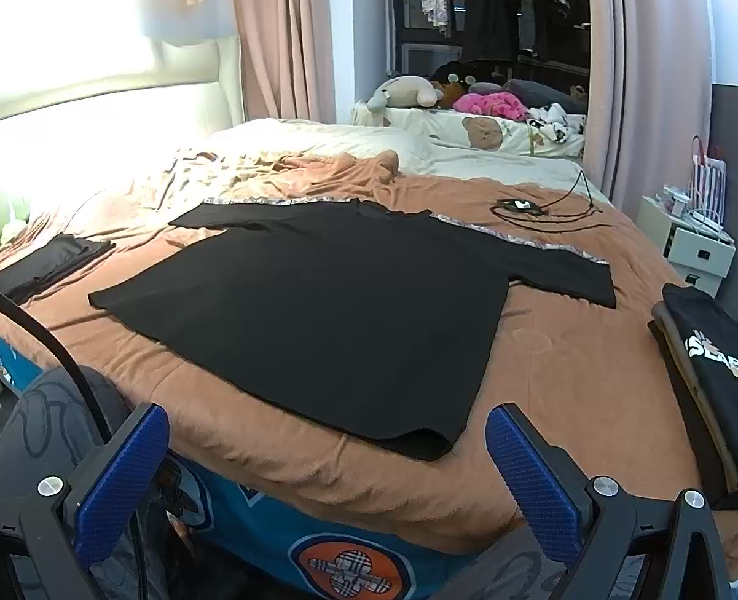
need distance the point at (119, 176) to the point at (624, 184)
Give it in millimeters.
approximately 1969 millimeters
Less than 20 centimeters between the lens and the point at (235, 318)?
no
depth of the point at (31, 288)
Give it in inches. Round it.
approximately 20 inches
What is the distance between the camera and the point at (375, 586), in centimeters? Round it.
approximately 38 centimeters
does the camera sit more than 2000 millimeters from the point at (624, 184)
no
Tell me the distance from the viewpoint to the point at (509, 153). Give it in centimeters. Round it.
approximately 167 centimeters
